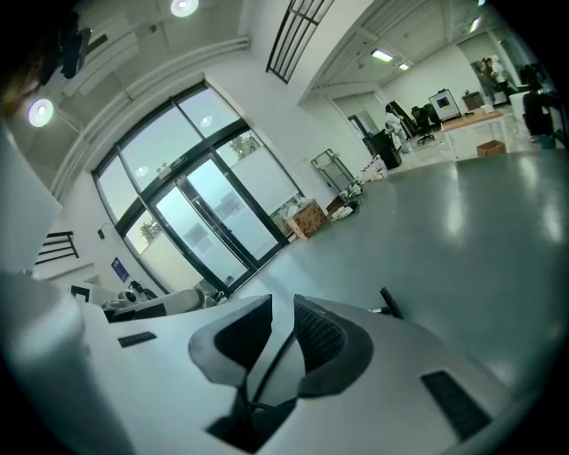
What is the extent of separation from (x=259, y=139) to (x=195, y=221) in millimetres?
2085

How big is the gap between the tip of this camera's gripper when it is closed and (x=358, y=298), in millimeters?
1058

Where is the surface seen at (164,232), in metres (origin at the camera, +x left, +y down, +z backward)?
(2.177, 0.032, -2.012)

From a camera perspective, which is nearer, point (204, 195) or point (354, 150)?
point (204, 195)

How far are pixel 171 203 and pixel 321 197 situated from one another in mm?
2921

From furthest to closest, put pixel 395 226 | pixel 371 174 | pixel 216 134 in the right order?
pixel 371 174, pixel 216 134, pixel 395 226

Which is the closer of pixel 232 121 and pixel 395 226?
pixel 395 226

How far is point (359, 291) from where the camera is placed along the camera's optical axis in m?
0.92

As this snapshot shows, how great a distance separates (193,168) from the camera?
7.015ft

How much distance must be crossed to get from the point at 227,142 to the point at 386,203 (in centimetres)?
298.4

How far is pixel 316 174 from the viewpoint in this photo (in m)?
2.58

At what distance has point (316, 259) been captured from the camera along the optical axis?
5.519 ft

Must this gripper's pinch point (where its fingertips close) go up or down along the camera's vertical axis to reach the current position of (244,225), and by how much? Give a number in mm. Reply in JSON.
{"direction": "up", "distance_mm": 154}

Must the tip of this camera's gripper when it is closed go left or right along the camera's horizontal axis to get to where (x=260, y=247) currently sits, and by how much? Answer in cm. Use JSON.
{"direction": "left", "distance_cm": 44.0}

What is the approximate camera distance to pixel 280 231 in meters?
2.68

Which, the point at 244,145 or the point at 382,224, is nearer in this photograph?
the point at 382,224

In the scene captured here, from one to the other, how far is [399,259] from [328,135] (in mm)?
2984

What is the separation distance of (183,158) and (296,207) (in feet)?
7.60

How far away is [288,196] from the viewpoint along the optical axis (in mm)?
2759

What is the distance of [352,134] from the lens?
285.1cm

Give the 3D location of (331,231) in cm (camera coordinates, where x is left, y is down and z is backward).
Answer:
(-73.9, 1.5, -202.9)

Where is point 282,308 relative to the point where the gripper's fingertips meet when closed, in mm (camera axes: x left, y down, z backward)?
(6, 777, -1209)

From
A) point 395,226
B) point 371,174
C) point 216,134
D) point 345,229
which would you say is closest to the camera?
point 395,226

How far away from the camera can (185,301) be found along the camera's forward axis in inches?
6.00

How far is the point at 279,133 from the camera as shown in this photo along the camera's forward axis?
2.31 metres

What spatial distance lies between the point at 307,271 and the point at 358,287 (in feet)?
2.38

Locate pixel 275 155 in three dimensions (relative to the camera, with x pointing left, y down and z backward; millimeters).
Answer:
(170, -1520, -2538)
